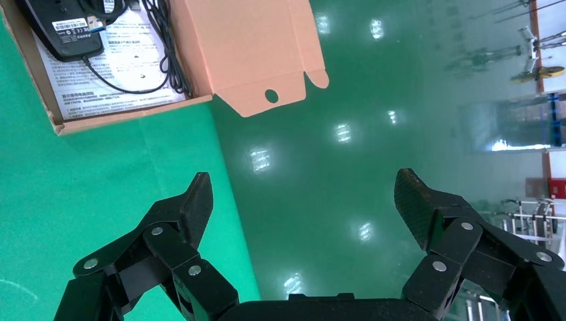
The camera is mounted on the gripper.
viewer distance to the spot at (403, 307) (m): 0.067
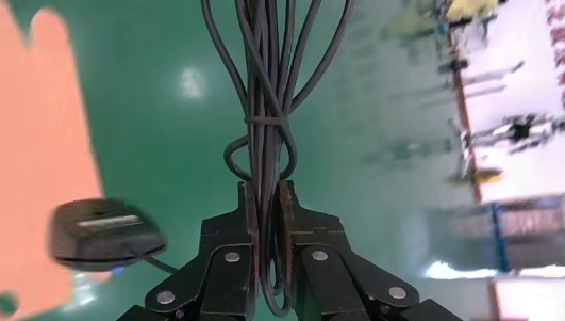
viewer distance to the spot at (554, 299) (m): 4.003
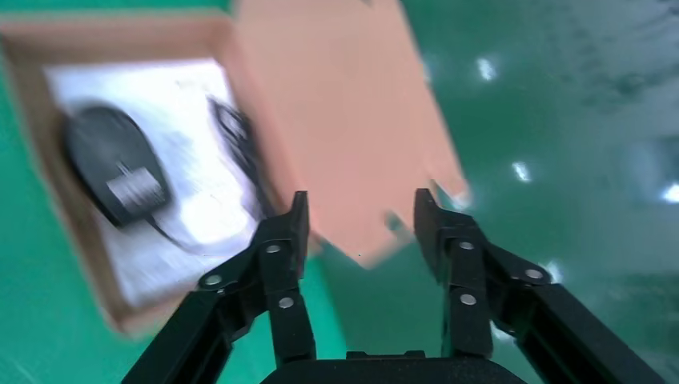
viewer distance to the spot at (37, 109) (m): 0.277
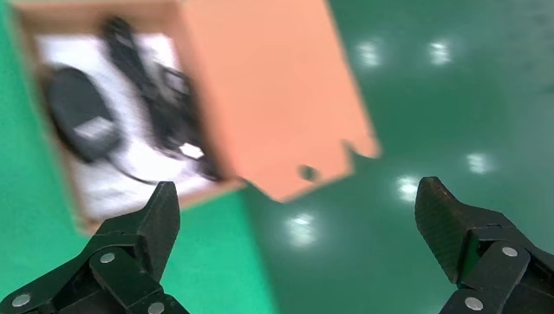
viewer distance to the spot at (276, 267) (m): 0.508
